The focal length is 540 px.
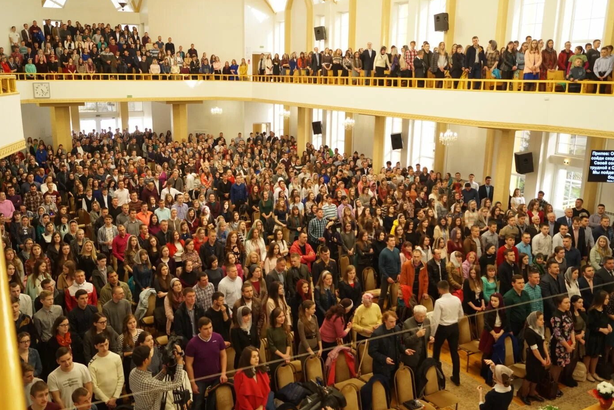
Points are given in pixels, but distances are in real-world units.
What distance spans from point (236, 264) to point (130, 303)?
4.81 feet

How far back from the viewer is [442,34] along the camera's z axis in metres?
18.4

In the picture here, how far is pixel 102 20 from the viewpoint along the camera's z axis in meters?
28.6

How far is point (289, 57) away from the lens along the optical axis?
22600 mm

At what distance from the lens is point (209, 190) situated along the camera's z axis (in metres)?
12.1

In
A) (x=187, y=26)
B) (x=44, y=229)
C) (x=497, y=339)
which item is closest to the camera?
(x=497, y=339)

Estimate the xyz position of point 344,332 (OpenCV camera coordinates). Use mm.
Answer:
(450, 1537, 6528)

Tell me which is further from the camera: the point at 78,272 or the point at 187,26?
the point at 187,26

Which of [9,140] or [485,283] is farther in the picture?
[9,140]

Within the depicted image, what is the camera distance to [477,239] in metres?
8.99

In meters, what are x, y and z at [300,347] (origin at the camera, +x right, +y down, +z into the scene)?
(-0.07, 1.64, 6.23)

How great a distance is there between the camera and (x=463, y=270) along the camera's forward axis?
27.2 ft

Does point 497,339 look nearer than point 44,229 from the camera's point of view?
Yes

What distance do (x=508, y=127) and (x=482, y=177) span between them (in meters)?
4.86

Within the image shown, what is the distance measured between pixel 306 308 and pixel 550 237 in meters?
5.08

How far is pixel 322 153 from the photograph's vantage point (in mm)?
19633

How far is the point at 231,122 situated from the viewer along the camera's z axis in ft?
87.9

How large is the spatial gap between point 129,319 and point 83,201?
6.29 m

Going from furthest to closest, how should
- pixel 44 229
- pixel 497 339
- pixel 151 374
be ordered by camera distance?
pixel 44 229
pixel 497 339
pixel 151 374

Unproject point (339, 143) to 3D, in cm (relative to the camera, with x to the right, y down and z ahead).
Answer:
(144, -276, 2429)

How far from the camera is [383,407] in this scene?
600cm

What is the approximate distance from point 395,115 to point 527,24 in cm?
466

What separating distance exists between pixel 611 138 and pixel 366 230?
6576 millimetres
